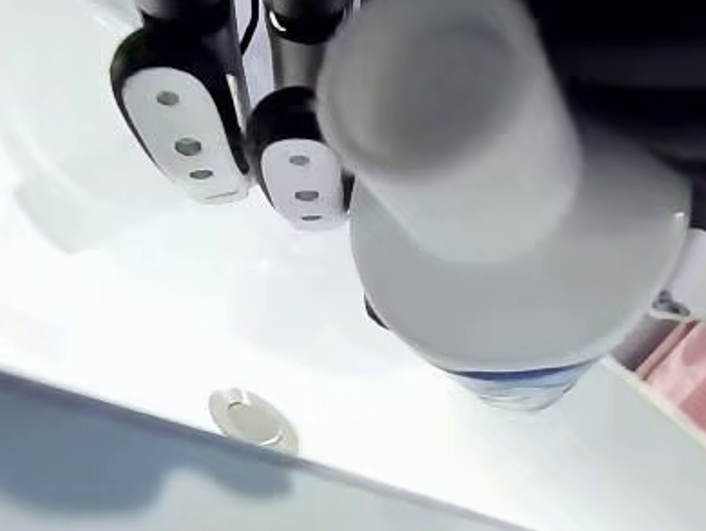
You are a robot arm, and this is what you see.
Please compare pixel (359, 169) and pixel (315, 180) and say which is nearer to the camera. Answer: Pixel (359, 169)
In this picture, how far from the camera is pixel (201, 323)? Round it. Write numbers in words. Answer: Thirty centimetres
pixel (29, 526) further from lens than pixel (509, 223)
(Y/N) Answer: Y
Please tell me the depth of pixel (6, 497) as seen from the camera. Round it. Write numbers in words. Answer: Fifteen centimetres
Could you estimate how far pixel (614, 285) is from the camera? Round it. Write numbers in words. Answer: Seven centimetres
